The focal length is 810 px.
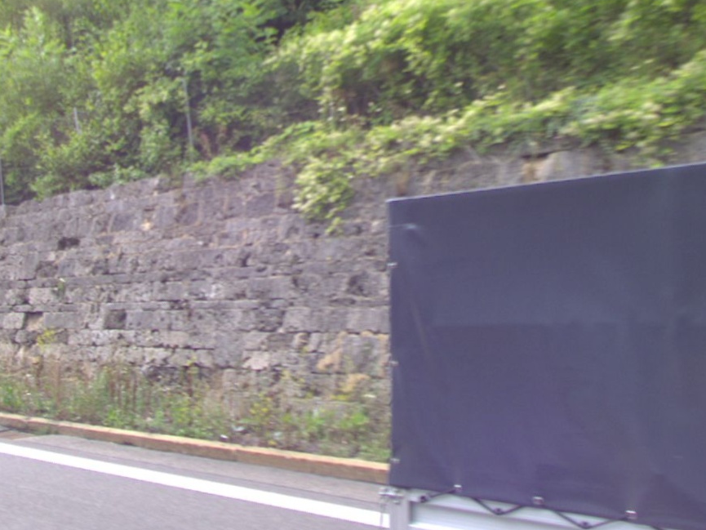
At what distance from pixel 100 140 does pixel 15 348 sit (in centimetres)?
343

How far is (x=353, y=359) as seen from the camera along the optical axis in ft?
10.6

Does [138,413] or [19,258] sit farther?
[19,258]

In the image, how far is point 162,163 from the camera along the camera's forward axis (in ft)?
37.8

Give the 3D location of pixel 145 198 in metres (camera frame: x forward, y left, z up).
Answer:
(11.11, 2.88, 0.89)

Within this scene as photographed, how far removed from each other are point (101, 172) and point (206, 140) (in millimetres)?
1942

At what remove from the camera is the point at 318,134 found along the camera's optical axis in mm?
9458

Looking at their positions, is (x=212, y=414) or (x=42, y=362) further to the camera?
(x=42, y=362)

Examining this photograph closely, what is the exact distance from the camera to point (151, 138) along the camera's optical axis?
1137 centimetres

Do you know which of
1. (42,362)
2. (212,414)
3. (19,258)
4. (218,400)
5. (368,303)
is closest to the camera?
(368,303)

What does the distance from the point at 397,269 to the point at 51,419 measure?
7930mm

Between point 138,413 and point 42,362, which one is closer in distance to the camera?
point 138,413

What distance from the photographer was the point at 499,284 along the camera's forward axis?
2853 millimetres

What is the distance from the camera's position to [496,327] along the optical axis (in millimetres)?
2806

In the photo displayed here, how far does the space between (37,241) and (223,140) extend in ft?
11.1

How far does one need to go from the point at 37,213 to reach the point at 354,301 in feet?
35.5

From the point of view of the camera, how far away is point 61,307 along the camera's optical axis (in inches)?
456

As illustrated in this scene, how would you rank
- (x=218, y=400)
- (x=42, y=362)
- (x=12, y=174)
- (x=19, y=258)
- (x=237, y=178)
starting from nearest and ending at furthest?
1. (x=218, y=400)
2. (x=237, y=178)
3. (x=42, y=362)
4. (x=19, y=258)
5. (x=12, y=174)

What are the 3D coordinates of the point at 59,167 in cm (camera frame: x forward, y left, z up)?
(1312, 485, 157)

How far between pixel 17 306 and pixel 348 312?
1051 cm

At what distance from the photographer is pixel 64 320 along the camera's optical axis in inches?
452

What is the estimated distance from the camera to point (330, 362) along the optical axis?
10.6 feet

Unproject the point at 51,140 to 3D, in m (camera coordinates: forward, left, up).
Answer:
(14.05, 5.34, 2.16)
